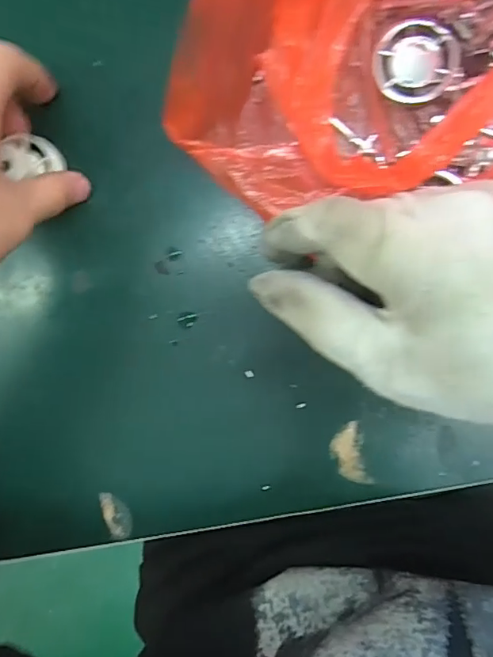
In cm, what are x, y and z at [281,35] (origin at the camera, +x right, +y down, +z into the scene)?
(1.4, -11.7, 20.0)

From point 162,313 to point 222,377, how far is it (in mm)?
50

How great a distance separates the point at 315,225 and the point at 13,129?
0.188 metres

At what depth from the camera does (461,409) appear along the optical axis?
180 mm

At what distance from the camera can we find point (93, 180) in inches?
11.20

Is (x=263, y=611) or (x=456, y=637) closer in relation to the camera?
(x=456, y=637)

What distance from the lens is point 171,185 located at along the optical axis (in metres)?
0.281

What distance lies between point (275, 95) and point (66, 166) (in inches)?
5.05

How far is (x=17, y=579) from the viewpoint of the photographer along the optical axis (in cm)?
122.5

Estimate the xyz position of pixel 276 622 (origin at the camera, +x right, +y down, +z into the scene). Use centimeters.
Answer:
(1.9, 19.2, 32.8)

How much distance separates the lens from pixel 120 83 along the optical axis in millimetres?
275

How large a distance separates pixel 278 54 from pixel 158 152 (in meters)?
0.092

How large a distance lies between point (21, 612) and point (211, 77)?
1.374m

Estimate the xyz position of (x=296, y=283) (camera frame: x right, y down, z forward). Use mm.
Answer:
(18, -17, 188)

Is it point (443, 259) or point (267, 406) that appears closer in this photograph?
point (443, 259)

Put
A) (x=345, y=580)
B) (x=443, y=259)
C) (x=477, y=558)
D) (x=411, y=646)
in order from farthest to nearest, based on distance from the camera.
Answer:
(x=477, y=558), (x=345, y=580), (x=411, y=646), (x=443, y=259)

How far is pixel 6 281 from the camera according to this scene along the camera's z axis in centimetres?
30.7

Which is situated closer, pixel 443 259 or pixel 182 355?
pixel 443 259

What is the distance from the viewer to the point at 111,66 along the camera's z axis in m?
0.274

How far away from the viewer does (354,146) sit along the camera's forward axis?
25.8 centimetres

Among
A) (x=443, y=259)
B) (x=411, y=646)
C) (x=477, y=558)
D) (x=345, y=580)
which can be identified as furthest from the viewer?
(x=477, y=558)

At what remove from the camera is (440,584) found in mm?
276

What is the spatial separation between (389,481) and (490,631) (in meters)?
0.084
